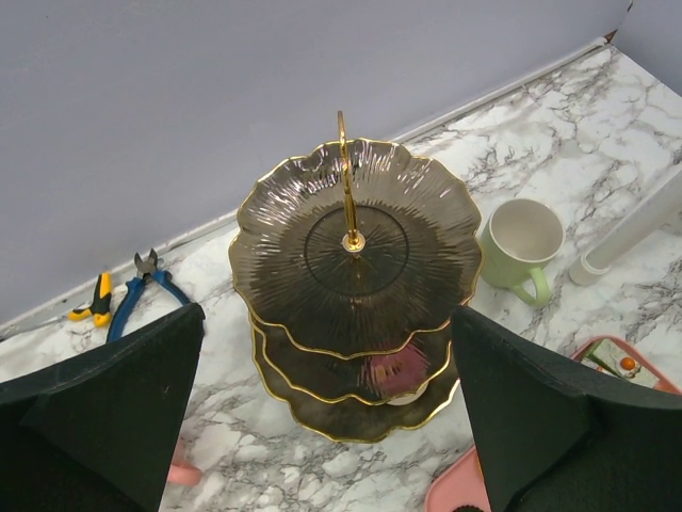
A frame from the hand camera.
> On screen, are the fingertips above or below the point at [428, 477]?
Above
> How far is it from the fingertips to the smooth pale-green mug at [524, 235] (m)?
Around 0.416 m
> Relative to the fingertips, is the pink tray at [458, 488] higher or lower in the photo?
Lower
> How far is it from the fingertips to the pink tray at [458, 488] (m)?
Around 0.380 m
